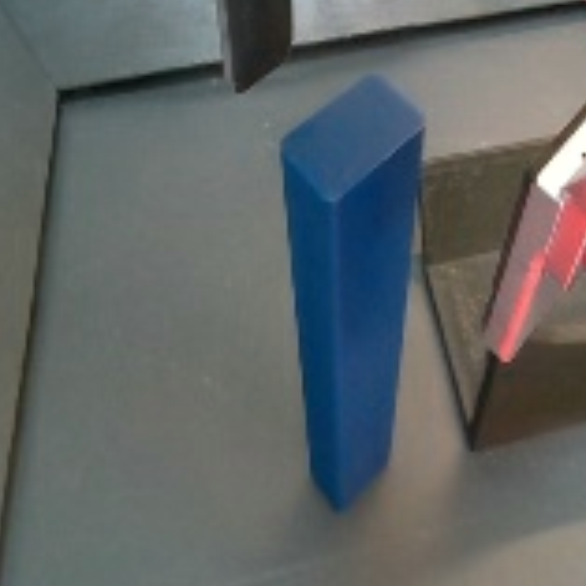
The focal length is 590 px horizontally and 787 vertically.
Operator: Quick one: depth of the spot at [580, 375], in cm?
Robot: 23.1 centimeters.
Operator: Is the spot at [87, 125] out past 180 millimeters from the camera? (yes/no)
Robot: Yes.
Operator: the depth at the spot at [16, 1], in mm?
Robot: 380 millimeters.
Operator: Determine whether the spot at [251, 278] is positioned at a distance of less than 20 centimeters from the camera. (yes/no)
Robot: No.
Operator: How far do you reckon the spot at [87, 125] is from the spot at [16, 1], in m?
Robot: 0.073 meters.
